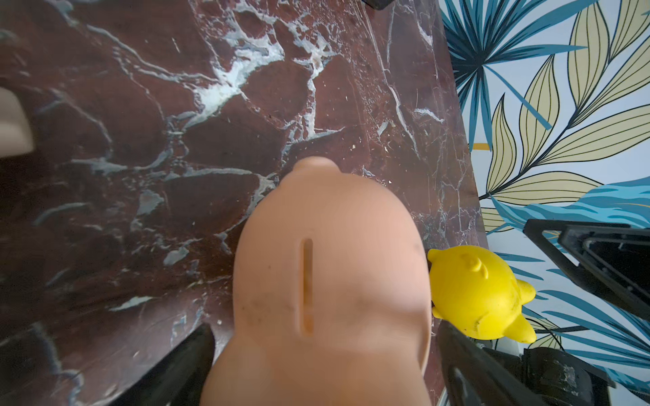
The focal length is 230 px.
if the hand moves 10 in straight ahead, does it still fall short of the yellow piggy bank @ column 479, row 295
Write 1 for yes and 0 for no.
0
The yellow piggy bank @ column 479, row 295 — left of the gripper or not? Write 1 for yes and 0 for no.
0
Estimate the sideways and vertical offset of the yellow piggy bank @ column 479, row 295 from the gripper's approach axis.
right: 7.1 in; down: 4.8 in
